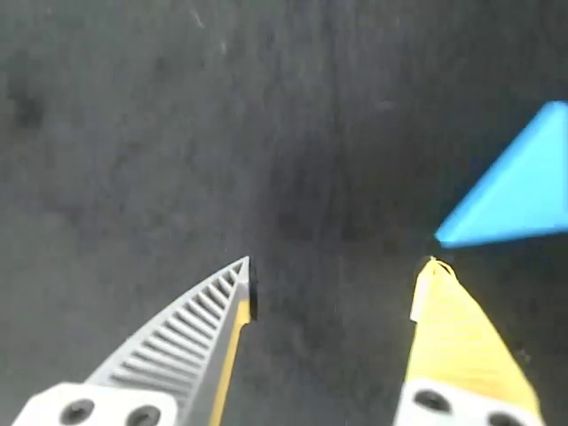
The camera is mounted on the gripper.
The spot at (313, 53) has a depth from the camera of 11.0 centimeters.
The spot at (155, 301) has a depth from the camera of 13.7 centimeters.
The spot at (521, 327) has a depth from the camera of 12.4 centimeters.
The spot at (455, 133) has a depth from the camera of 11.1 centimeters.
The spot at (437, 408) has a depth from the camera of 7.3 centimeters.
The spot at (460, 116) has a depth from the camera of 11.0 centimeters.
